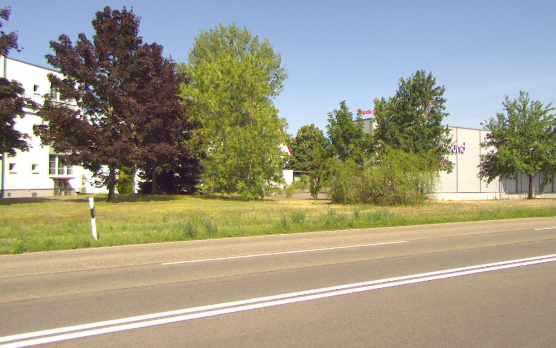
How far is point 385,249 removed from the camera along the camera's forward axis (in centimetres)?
879

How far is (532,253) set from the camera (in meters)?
8.33

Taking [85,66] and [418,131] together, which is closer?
[85,66]

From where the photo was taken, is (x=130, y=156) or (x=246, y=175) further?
(x=246, y=175)

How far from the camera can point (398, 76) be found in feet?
101

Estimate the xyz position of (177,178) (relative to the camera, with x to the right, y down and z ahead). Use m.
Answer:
(-8.31, 0.37, 36.39)

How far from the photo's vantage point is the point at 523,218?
53.9ft

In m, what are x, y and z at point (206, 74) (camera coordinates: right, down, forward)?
(-4.29, -5.74, 26.47)

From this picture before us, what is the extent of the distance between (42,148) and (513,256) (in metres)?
33.3

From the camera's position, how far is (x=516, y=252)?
8.47 meters

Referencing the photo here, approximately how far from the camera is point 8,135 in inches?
798

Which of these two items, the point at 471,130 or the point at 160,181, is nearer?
the point at 160,181

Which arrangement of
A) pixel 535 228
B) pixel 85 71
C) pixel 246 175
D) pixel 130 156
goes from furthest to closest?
pixel 246 175
pixel 130 156
pixel 85 71
pixel 535 228

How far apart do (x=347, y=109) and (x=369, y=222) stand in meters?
21.0

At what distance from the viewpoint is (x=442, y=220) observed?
52.7 ft

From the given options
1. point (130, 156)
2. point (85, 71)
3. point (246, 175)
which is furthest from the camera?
point (246, 175)

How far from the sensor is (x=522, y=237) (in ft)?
35.2

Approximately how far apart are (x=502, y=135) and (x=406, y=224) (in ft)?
91.4

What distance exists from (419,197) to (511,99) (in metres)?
18.4

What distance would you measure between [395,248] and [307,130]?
69887mm

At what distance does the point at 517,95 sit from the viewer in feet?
123

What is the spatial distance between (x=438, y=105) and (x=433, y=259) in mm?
24692

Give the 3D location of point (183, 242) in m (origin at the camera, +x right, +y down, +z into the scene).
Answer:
(-2.20, 1.52, 10.24)
